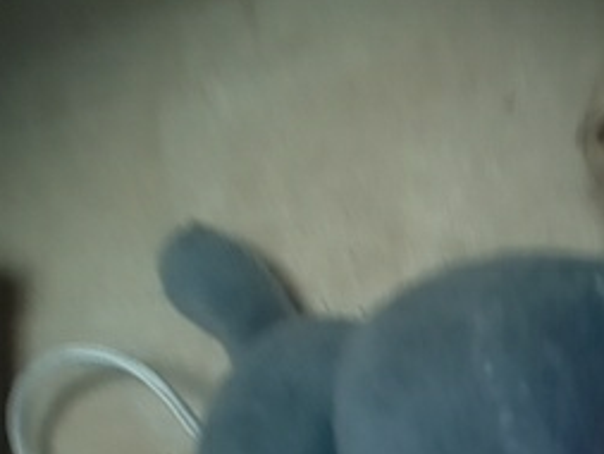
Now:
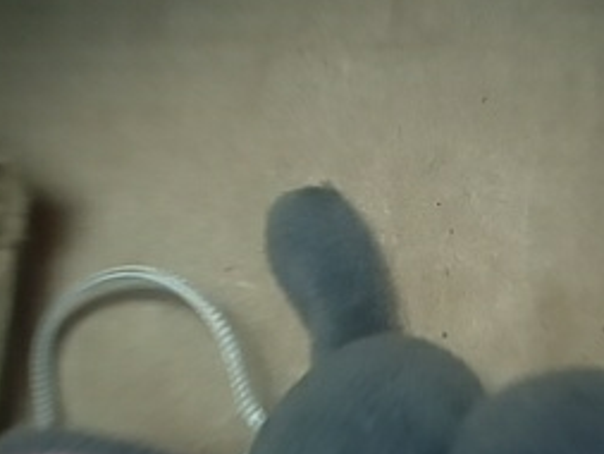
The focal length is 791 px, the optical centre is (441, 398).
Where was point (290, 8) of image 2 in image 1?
[163, 55]
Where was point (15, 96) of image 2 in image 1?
out of view
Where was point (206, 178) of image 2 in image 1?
[125, 221]
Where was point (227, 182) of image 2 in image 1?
[144, 221]
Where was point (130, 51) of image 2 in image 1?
[42, 130]
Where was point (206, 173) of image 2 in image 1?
[125, 217]
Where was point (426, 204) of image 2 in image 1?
[318, 195]
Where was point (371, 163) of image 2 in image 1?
[262, 172]
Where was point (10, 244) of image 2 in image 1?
out of view
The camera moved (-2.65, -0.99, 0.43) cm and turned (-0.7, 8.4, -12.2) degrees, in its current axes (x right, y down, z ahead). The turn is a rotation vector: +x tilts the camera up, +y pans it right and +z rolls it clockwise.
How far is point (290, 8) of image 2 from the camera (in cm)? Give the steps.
Same point in image 1: (163, 55)
Lens distortion: too large to triangulate
Depth ≈ 10.8 cm
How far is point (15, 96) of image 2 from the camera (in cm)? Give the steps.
Same point in image 1: out of view, so can't triangulate
Depth ≈ 10.6 cm
